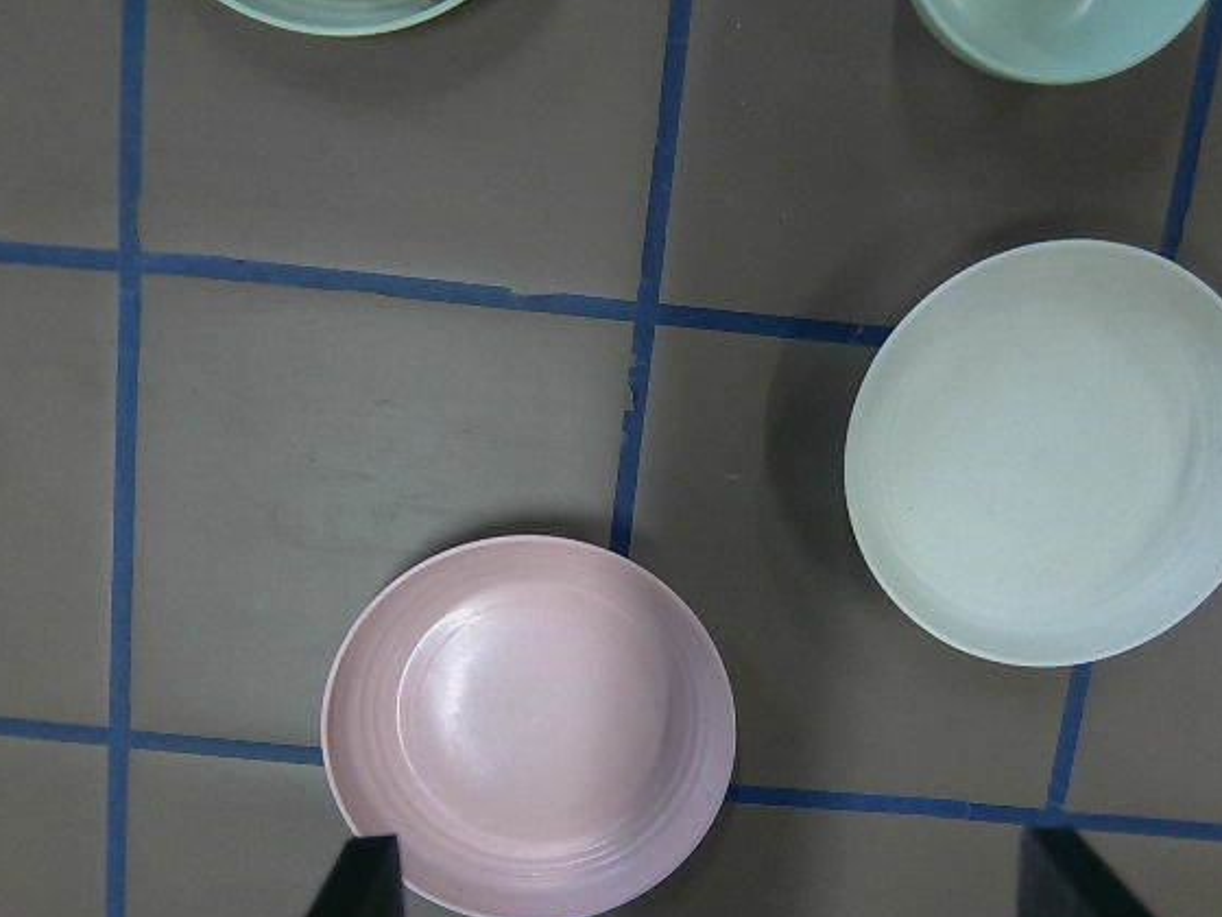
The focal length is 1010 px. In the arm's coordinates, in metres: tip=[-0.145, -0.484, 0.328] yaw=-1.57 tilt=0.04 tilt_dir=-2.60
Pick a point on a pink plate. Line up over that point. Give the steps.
Pink plate: pixel (529, 717)
Spot straight below the gripper: (641, 504)
Offset right in the image: about -0.060 m
Offset up in the image: about -0.109 m
Image right, in the arm's axes = (cos(yaw), sin(yaw)) = (cos(-1.57), sin(-1.57)) = (0.001, -1.000)
Image up, in the arm's axes = (-sin(yaw), cos(yaw)) = (1.000, 0.001)
Move = offset right * image right + offset up * image up = -0.060 * (0.001, -1.000) + (-0.109) * (1.000, 0.001) = (-0.109, 0.060) m
New position = tip + move = (-0.145, -0.484) + (-0.109, 0.060) = (-0.254, -0.424) m
Length of the move = sqrt((-0.109)^2 + 0.060^2) = 0.124 m
Already lined up (within 0.02 m)? 0.124 >= 0.02, so no
